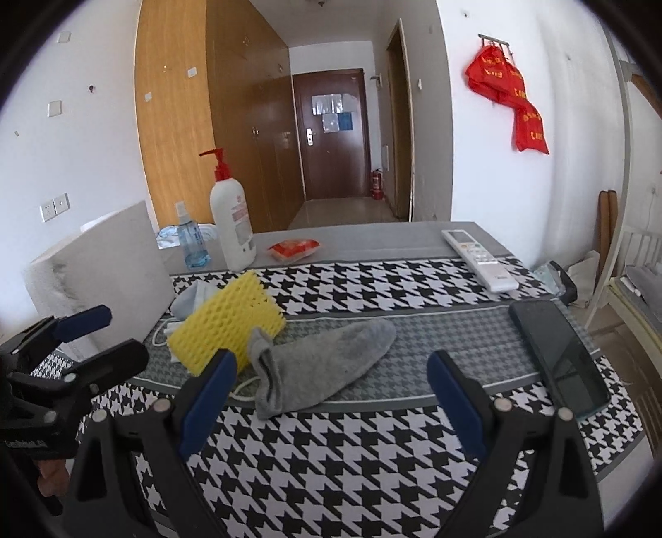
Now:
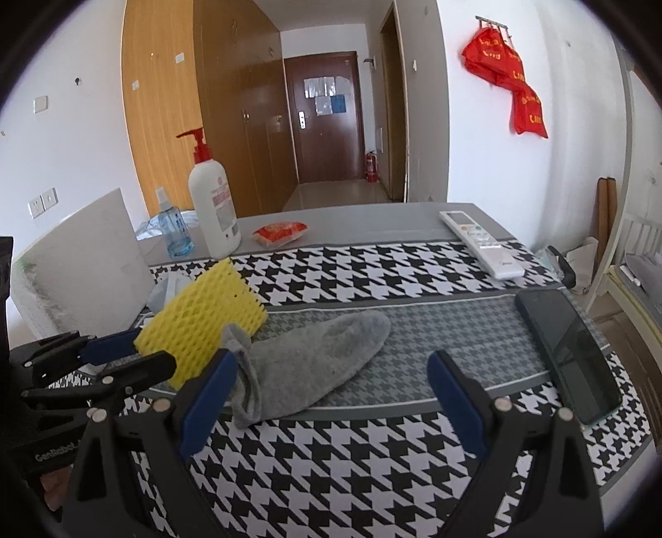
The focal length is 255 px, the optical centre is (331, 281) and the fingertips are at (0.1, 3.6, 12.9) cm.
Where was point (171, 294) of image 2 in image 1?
[200, 300]
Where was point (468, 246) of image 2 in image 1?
[467, 262]
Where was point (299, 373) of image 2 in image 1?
[315, 372]
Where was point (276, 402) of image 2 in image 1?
[295, 397]
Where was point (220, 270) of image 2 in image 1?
[245, 280]
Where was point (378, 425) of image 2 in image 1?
[385, 416]
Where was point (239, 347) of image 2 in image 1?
[266, 346]
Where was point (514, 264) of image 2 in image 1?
[509, 278]
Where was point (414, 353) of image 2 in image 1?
[417, 356]
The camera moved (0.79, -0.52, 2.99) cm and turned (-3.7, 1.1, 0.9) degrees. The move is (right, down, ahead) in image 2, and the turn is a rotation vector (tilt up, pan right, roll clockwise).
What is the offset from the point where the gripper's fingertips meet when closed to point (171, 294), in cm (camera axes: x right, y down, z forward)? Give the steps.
In image 1: (200, 300)
Lens distortion: too large to triangulate
Depth ≈ 18.0 cm
Right of the camera ≈ -13.2 cm
Down from the camera ≈ 1.0 cm
From the fingertips = (right, down, depth) − fingertips = (-13.2, 1.0, 18.0) − (0.1, 3.6, 12.9) = (-13.3, -2.6, 5.1) cm
Would closing now pinch that exact spot? no
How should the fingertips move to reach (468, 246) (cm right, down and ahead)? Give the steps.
In image 1: (467, 262)
Lens distortion: too large to triangulate
Depth ≈ 30.2 cm
Right of the camera ≈ 18.3 cm
Down from the camera ≈ -4.8 cm
From the fingertips = (right, down, depth) − fingertips = (18.3, -4.8, 30.2) − (0.1, 3.6, 12.9) = (18.2, -8.4, 17.3) cm
Would closing now pinch that exact spot? no
